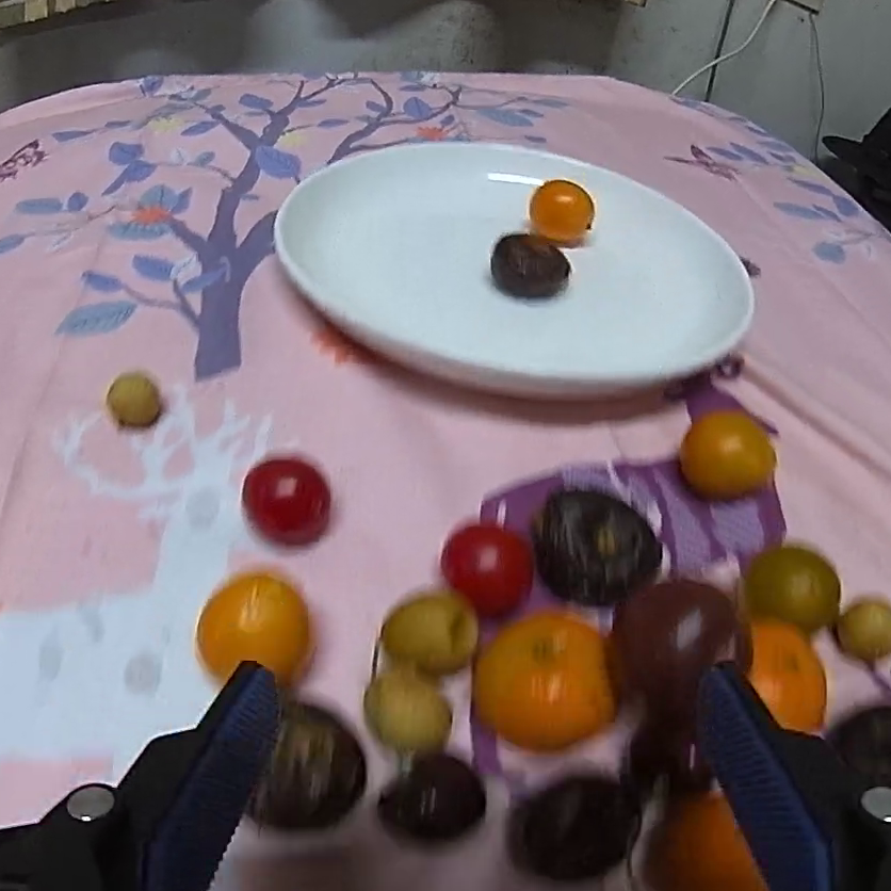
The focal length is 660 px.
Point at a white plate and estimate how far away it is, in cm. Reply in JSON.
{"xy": [386, 242], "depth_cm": 34.8}
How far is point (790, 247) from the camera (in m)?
0.44
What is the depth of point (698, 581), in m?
0.17
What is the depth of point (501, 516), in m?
0.24
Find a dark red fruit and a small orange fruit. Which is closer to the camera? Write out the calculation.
Dark red fruit: at (285, 491), depth ~ 20.8 cm
Small orange fruit: at (539, 679), depth ~ 17.4 cm
Comparison: 17.4 < 20.8
Closer: small orange fruit
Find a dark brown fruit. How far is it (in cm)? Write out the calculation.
Location: (599, 549)
Edge pixels: (596, 491), (596, 605)
Size in pixels = 605 - 491 = 114 px
True size ~ 3.9 cm
Distance from the camera = focal length * true size / size in pixels = 660 * 3.9 / 114 = 22.6 cm
